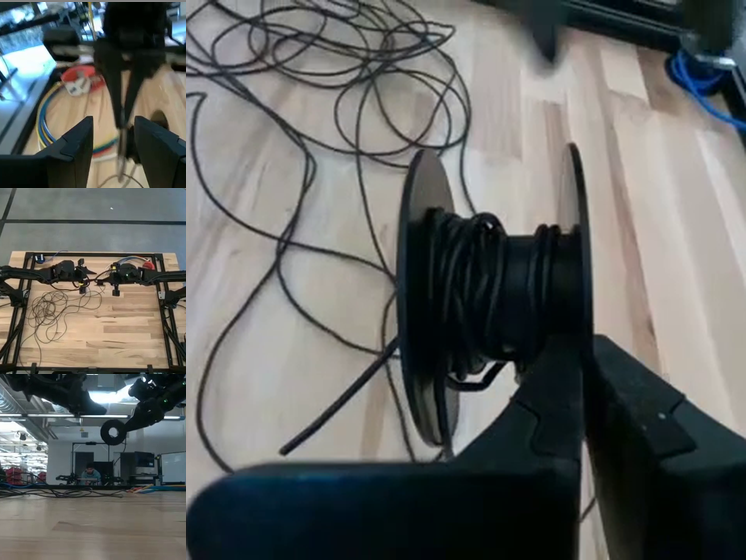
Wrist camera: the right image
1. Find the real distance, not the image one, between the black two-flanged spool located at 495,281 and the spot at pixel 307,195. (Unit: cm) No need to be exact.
It comes to 25 cm.
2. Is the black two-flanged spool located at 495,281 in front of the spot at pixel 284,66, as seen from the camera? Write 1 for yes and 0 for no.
1
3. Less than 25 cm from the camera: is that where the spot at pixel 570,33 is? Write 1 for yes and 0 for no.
0
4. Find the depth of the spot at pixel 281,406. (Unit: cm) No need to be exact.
26 cm, roughly.
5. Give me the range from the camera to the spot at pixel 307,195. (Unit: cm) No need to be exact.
Depth: 34 cm.
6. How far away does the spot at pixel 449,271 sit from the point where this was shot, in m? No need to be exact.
Its depth is about 0.11 m.
